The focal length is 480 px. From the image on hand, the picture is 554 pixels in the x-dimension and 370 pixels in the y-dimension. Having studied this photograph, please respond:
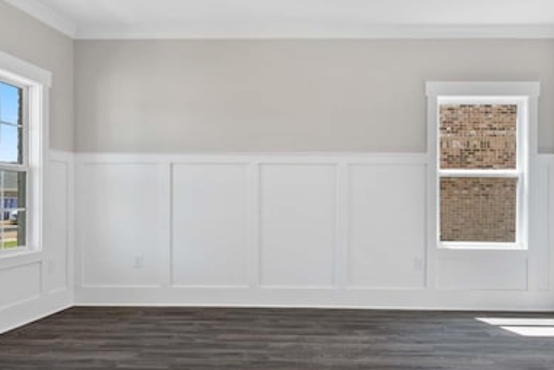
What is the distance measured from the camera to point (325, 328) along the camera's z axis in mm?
3725

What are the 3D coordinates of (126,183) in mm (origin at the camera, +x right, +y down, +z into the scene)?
(-1391, -6, 4770)

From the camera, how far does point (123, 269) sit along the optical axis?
4.75 meters

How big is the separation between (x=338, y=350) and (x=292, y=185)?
5.86 feet

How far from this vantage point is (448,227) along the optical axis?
4.35 meters

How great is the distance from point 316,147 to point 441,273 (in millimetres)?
1667

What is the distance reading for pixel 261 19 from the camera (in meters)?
4.43

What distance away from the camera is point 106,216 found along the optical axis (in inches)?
189

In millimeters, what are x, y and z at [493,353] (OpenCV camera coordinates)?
(1441, 1120, 2977)

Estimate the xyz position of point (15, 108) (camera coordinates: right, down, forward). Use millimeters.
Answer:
(-2140, -630, 4342)

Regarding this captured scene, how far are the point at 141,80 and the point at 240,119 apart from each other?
101 centimetres

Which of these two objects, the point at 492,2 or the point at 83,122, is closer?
the point at 492,2

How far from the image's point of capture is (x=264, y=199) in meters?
4.57

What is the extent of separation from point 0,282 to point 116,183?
1268 millimetres

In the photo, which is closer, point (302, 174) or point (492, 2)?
point (492, 2)

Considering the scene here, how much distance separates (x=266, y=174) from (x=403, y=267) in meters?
1.57

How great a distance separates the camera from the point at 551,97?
419 cm

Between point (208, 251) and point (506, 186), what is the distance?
290 centimetres

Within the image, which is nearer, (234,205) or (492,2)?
(492,2)

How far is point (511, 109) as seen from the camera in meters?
4.31

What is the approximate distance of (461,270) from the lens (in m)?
4.25
